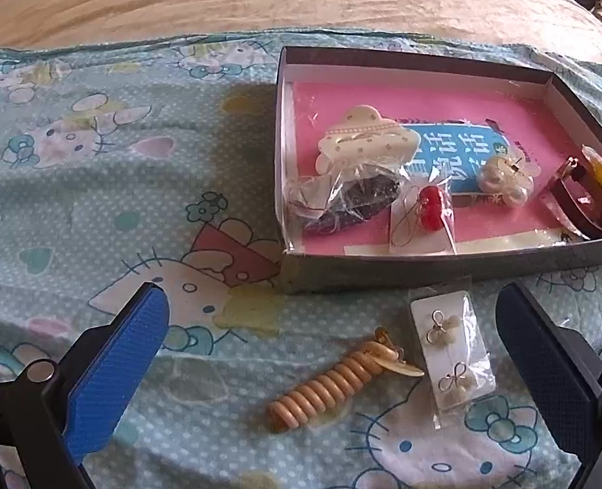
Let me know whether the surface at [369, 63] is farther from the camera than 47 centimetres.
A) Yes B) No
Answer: B
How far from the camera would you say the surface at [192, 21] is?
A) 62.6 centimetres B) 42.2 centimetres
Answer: B
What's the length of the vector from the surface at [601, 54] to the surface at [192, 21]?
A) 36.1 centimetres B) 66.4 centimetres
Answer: B
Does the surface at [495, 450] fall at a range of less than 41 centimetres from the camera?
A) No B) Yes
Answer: B
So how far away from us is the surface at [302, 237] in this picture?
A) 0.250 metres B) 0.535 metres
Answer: A
